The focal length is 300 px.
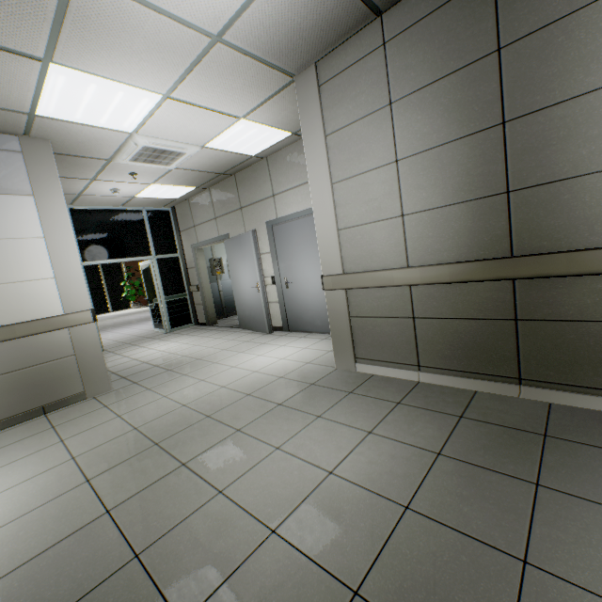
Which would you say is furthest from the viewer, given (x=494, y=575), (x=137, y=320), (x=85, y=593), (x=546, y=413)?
(x=137, y=320)

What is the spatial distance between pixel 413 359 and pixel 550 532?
1729 mm

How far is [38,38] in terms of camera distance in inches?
89.0

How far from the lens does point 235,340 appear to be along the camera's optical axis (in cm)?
601

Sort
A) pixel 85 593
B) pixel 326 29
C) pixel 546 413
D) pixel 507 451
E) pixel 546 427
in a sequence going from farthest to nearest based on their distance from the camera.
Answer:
pixel 326 29 → pixel 546 413 → pixel 546 427 → pixel 507 451 → pixel 85 593

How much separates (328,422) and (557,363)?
1.79 m

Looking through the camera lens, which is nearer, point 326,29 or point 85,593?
point 85,593

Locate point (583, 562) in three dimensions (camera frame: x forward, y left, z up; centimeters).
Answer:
(120, -113, -105)

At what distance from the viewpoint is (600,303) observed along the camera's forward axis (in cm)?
203

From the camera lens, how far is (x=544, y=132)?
80.4 inches

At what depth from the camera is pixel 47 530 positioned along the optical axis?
1.80 metres

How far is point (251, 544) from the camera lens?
4.95ft

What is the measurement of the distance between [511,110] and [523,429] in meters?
2.23

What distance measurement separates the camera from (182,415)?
3.06 m

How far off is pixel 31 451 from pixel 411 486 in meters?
3.32

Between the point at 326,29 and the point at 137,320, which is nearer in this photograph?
the point at 326,29

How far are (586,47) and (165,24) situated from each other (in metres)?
2.89

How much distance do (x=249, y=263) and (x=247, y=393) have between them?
10.5 ft

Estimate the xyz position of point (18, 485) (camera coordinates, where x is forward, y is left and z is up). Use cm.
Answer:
(229, 216, -141)

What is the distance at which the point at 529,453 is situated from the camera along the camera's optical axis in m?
1.82

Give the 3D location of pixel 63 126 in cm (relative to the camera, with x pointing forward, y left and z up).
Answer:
(348, 275, 202)

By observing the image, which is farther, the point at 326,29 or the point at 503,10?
the point at 326,29

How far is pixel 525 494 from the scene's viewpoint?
155cm
